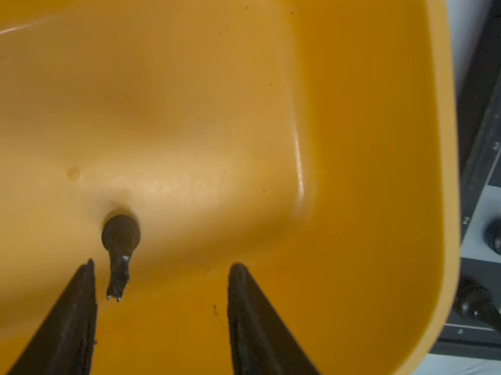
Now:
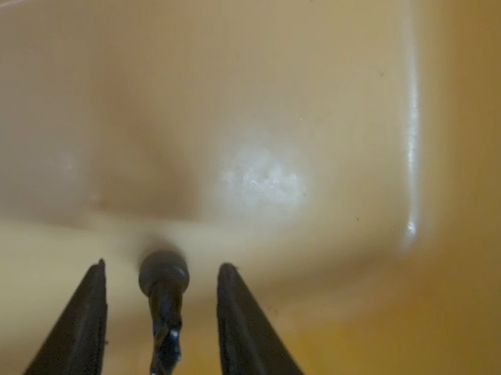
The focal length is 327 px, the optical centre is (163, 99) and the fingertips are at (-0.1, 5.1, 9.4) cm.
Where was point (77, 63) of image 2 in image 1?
[60, 71]
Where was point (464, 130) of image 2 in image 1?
[322, 122]
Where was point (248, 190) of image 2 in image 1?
[183, 168]
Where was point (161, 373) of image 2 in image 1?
[114, 294]
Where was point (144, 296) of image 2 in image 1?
[105, 250]
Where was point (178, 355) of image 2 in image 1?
[127, 278]
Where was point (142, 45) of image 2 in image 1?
[107, 60]
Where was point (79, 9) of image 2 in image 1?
[64, 34]
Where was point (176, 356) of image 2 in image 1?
[126, 280]
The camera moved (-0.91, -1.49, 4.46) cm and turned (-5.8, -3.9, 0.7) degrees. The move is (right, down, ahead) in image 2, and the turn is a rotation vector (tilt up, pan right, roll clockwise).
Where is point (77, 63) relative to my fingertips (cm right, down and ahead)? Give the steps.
Same point in image 1: (60, 71)
Lens distortion: small
Corrected for the turn = (60, 71) rotated by (5.8, 3.9, -0.7) degrees = (82, 39)
Shift in y = 39 - 63 = -24 px
Pixels from centre = 39 - 99 = -60 px
Depth = (focal length × move down - pixels from centre × move ahead) / shift = (327 × (-1.49) - (-60) × 4.46) / (-24) = (-487.23 - (-267.6)) / (-24) = -219.63 / (-24) = 9.2 cm
Right of the camera = (x - centre x) × depth / focal length = (77 - 163) × 9.2 / 327 = -2.4 cm
Down from the camera = (y - centre y) × depth / focal length = (63 - 99) × 9.2 / 327 = -1.0 cm
Offset = (right, down, depth) - fingertips = (-2.4, -1.0, 9.2) - (-0.1, 5.1, 9.4) = (-2.3, -6.1, -0.2) cm
If I closed now, would that point be between the fingertips? no
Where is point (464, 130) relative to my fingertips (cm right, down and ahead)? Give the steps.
Same point in image 1: (322, 122)
Lens distortion: small
Corrected for the turn = (322, 122) rotated by (5.8, 3.9, -0.7) degrees = (350, 87)
Shift in x = 350 - 464 = -114 px
Pixels from centre = 350 - 163 = 187 px
Depth = (focal length × move right - pixels from centre × move ahead) / shift = (327 × (-0.91) - 187 × 4.46) / (-114) = (-297.57 - 834.02) / (-114) = -1131.59 / (-114) = 9.9 cm
Right of the camera = (x - centre x) × depth / focal length = (464 - 163) × 9.9 / 327 = 9.1 cm
Down from the camera = (y - centre y) × depth / focal length = (130 - 99) × 9.9 / 327 = 0.9 cm
Offset = (right, down, depth) - fingertips = (9.1, 0.9, 9.9) - (-0.1, 5.1, 9.4) = (9.2, -4.2, 0.5) cm
If I closed now, would that point be between the fingertips? no
